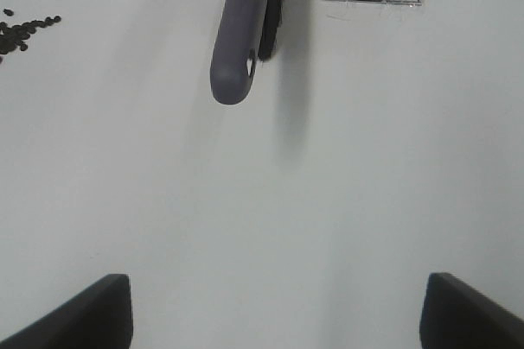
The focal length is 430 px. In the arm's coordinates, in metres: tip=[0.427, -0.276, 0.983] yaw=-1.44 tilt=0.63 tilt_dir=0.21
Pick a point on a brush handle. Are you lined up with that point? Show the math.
Brush handle: pixel (234, 55)
Spot straight below the gripper: (286, 306)
Error right in the image: about -0.033 m
Error up in the image: about 0.159 m
Image right, in the arm's axes = (cos(yaw), sin(yaw)) = (cos(-1.44), sin(-1.44)) = (0.130, -0.991)
Image up, in the arm's axes = (-sin(yaw), cos(yaw)) = (0.991, 0.130)
Move = error right * image right + error up * image up = -0.033 * (0.130, -0.991) + 0.159 * (0.991, 0.130) = (0.153, 0.053) m
Goal = tip + move = (0.427, -0.276) + (0.153, 0.053) = (0.580, -0.223) m
Length of the move = sqrt(0.153^2 + 0.053^2) = 0.162 m
Lined up (within 0.02 m)? 0.162 >= 0.02, so no
